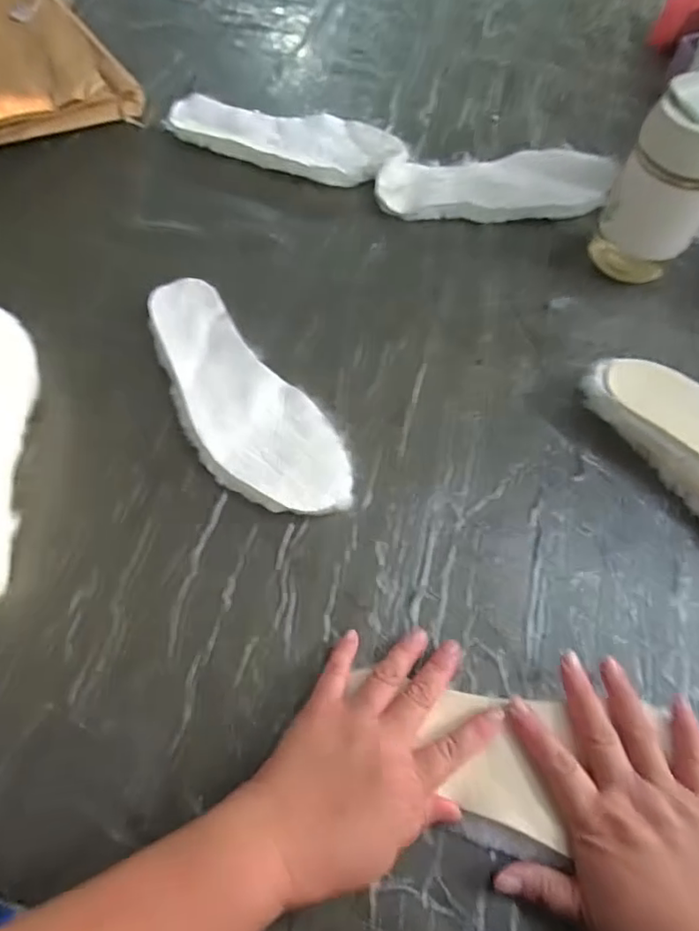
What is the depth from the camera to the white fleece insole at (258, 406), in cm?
48.8
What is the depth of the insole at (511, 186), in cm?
60.6
